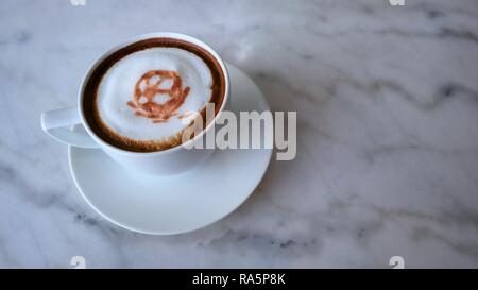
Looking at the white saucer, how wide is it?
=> about 12.2 centimetres
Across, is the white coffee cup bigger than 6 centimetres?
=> yes
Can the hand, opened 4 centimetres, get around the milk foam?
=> no
